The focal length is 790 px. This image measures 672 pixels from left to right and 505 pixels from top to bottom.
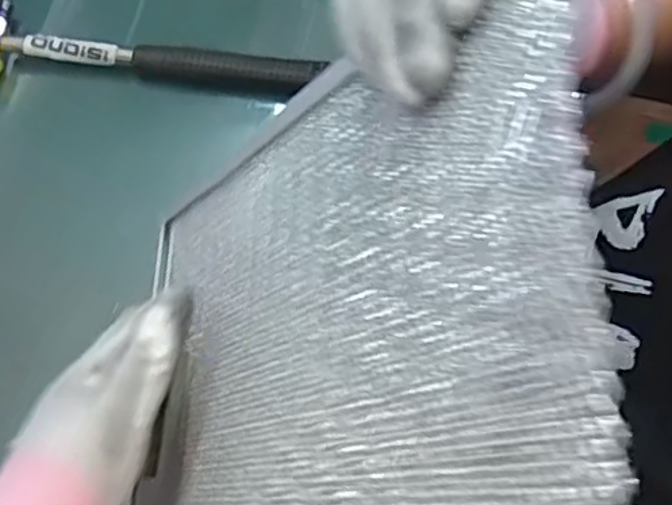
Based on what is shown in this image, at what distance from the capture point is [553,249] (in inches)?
12.84

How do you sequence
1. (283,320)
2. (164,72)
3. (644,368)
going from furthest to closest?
(164,72) > (283,320) > (644,368)

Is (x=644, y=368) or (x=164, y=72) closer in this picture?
(x=644, y=368)

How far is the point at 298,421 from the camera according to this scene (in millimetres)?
400

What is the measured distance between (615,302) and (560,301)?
24 mm

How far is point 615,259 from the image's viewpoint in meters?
0.306

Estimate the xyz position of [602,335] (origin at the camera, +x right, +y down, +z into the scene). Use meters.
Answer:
(0.103, 0.032, 0.305)

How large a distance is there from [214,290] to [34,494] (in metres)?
0.133

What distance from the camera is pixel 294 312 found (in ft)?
1.293

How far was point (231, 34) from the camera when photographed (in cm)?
87.1

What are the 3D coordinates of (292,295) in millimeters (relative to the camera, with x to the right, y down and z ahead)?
(-21, 21, 393)

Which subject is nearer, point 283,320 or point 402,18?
point 402,18

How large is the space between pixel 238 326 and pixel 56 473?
115 mm

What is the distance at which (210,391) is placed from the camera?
41.8 centimetres

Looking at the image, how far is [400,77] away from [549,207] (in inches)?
4.15

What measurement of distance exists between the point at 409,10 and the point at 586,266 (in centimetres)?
13.1

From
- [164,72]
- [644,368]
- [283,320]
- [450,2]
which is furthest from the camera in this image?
[164,72]

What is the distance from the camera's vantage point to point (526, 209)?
336 mm

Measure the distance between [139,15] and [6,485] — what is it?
25.26 inches

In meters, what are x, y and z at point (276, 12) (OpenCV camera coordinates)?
(-0.063, -0.257, 0.845)

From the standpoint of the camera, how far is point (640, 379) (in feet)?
0.963

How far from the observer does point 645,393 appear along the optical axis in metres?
0.290

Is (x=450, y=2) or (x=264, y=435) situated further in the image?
(x=264, y=435)
